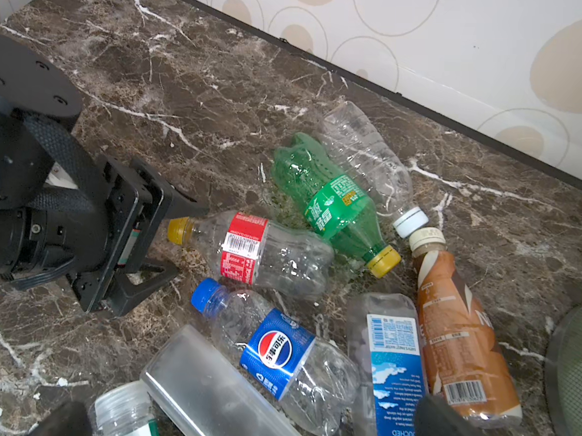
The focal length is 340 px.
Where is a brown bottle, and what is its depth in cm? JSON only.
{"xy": [458, 338], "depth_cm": 27.3}
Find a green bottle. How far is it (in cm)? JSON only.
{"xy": [333, 202], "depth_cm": 32.2}
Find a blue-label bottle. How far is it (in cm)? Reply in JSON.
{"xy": [387, 379], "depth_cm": 26.1}
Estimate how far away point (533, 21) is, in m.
0.353
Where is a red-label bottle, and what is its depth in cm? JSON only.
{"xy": [266, 255], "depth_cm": 30.2}
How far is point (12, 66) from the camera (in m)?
0.149
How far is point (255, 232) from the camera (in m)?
0.304
